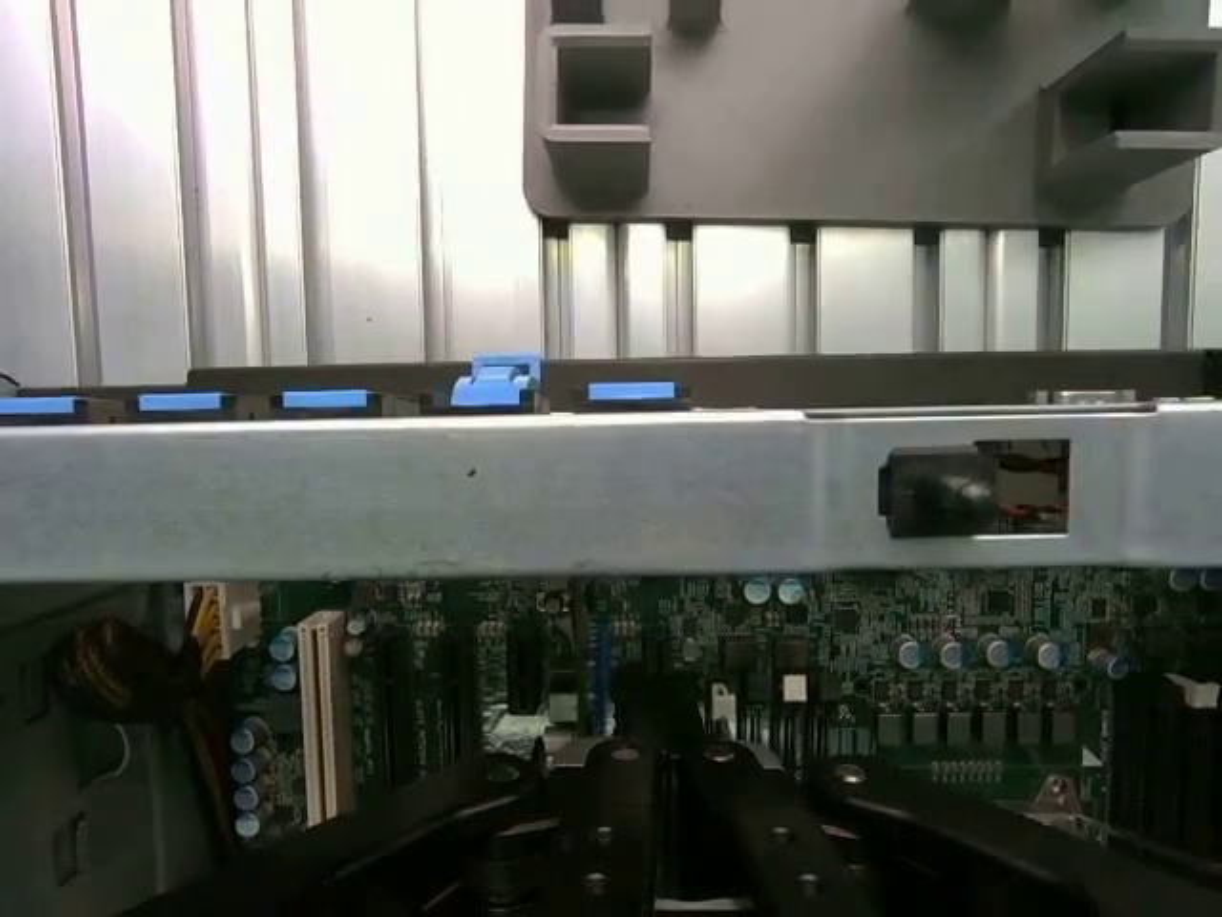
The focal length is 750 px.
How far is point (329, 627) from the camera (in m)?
0.22
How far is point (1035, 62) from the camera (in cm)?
22.9
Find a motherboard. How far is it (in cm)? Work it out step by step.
Pixel: (969, 677)
Opposite edges: (236, 714), (1112, 696)
Size in the image = sqrt((1112 - 236)^2 + (714 - 696)^2) = 876 px
True size: about 27.3 cm
Distance from the camera = focal length * true size / size in the image = 750 * 27.3 / 876 = 23.4 cm
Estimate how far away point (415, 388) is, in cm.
23.2
